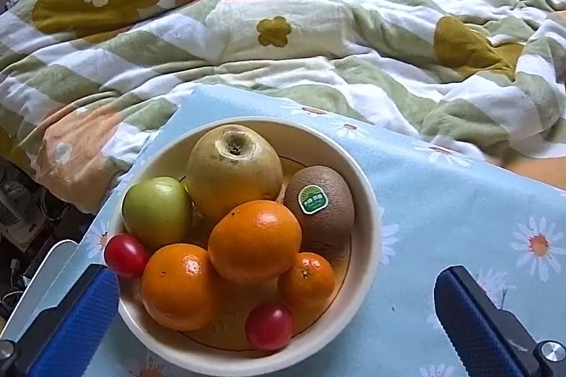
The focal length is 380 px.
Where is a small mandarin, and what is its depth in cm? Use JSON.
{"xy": [308, 280], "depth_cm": 22.7}
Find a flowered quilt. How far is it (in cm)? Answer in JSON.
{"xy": [334, 21], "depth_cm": 65.2}
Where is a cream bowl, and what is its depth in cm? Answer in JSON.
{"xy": [368, 236], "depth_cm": 24.3}
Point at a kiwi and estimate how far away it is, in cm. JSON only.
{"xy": [320, 206], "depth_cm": 24.8}
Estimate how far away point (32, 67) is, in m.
0.707
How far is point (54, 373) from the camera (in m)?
0.068
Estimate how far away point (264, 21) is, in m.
0.680
